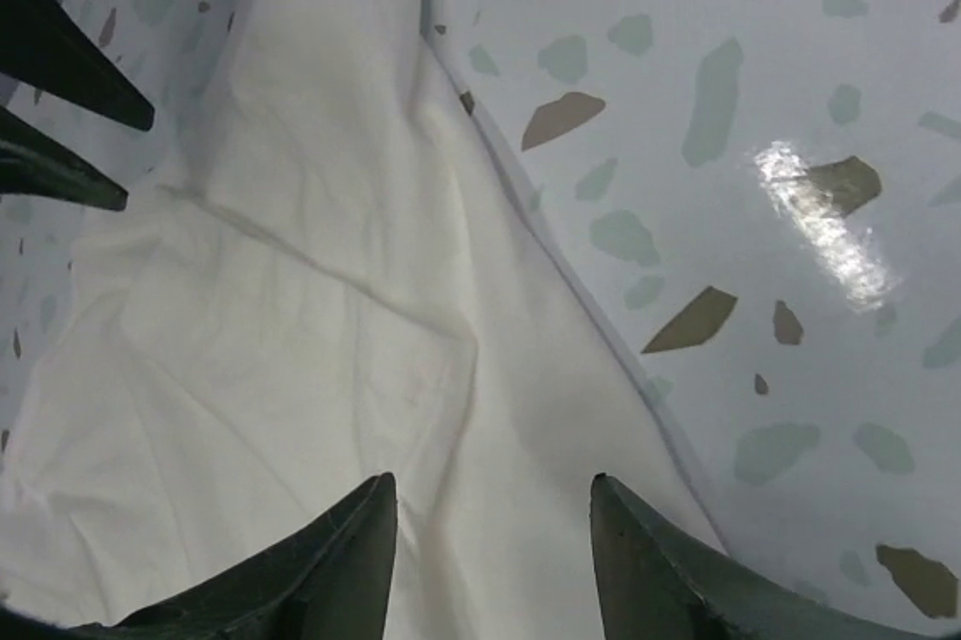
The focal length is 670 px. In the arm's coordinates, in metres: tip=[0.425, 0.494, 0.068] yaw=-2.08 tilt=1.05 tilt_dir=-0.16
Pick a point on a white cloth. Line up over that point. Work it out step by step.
White cloth: pixel (316, 316)
Where the gripper would land: (583, 485)
Error right in the image ≈ -0.105 m
Error up in the image ≈ 0.061 m
Image right, in the arm's axes = (cos(yaw), sin(yaw)) = (cos(-2.08), sin(-2.08)) = (-0.487, -0.873)
Image up, in the arm's axes = (-sin(yaw), cos(yaw)) = (0.873, -0.487)
Move = error right * image right + error up * image up = -0.105 * (-0.487, -0.873) + 0.061 * (0.873, -0.487) = (0.104, 0.062) m
Target = tip + move = (0.425, 0.494) + (0.104, 0.062) = (0.529, 0.556) m
Distance to move = sqrt(0.104^2 + 0.062^2) = 0.121 m
Lined up to begin with (within 0.02 m)? 0.121 >= 0.02, so no
